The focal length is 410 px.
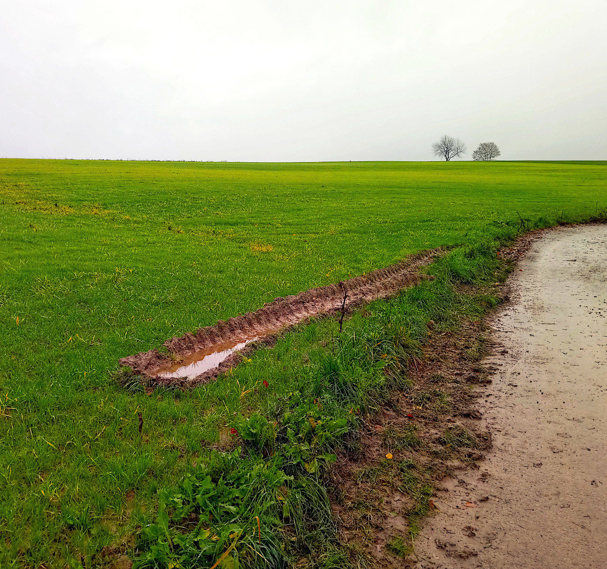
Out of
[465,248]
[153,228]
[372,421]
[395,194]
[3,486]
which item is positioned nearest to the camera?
[3,486]

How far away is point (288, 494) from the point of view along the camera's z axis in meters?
4.08

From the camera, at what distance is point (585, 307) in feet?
33.1

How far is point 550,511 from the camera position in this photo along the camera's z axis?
416 centimetres

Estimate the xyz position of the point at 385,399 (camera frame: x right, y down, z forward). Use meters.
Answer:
(1.23, 1.73, 6.19)

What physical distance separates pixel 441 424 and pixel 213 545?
3.51 m

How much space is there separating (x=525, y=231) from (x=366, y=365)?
1792 cm

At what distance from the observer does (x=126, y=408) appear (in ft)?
17.6

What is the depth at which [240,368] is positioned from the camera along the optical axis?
6559 mm

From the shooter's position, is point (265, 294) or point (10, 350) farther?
point (265, 294)

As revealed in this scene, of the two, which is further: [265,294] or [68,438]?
[265,294]

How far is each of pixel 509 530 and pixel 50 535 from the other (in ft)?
13.9

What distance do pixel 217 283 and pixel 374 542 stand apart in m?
7.81

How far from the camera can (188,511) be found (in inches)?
145

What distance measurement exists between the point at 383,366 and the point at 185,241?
37.1ft

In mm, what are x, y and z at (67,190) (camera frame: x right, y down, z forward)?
(-15882, -6292, 27562)

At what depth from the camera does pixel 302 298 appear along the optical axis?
9898 mm

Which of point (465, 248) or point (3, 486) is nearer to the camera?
point (3, 486)

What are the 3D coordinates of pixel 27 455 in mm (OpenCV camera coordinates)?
(-2985, 1851, 4441)

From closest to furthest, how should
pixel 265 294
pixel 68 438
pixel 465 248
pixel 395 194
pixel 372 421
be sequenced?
pixel 68 438, pixel 372 421, pixel 265 294, pixel 465 248, pixel 395 194

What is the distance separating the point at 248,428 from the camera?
468cm

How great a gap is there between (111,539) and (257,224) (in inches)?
666

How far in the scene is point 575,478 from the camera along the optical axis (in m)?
4.58
